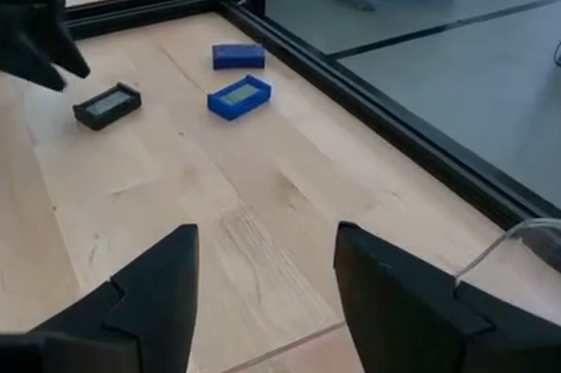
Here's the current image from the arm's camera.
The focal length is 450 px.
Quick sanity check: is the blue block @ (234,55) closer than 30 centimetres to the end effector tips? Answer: no
